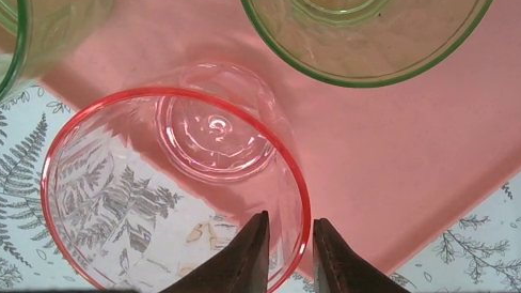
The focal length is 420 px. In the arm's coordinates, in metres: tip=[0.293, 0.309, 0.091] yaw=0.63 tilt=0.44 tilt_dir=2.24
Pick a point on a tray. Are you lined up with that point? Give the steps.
Tray: pixel (433, 162)
Going straight down, the gripper lands at: (295, 147)
Gap right in the picture ≈ 0.074 m
Gap up in the picture ≈ -0.008 m
Picture right, in the arm's axes = (cos(yaw), sin(yaw)) = (cos(0.63), sin(0.63)) = (0.808, 0.589)
Picture up, in the arm's axes = (-sin(yaw), cos(yaw)) = (-0.589, 0.808)
Move = gap right * picture right + gap up * picture up = 0.074 * (0.808, 0.589) + (-0.008) * (-0.589, 0.808) = (0.065, 0.037) m
Target = tip + move = (0.293, 0.309) + (0.065, 0.037) = (0.358, 0.346) m
Distance to move = sqrt(0.065^2 + 0.037^2) = 0.075 m
Lined up (within 0.02 m)? 0.075 >= 0.02, so no
